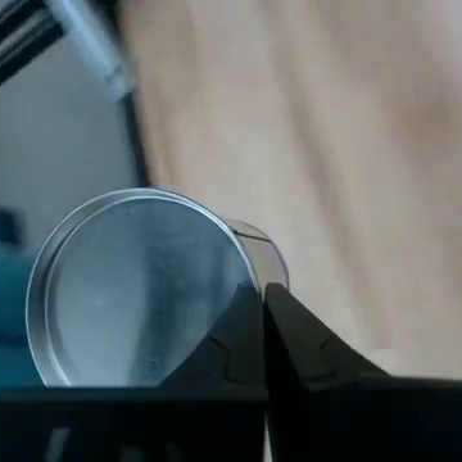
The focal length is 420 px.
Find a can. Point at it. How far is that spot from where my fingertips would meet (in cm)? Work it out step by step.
Where the fingertips would meet: pixel (252, 305), depth: about 10.9 cm
Can: pixel (145, 263), depth: about 11.7 cm
Forward = object depth - fingertip depth = 11.7 - 10.9 = 0.8 cm
Right of the fingertips: about -2.9 cm
Down from the fingertips: about -1.0 cm
Total distance = sqrt(forward^2 + right^2 + down^2) = sqrt(0.8^2 + (-2.9)^2 + (-1.0)^2) = 3.2 cm
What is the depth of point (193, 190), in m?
0.334
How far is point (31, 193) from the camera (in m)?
1.703
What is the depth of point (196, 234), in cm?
11.4
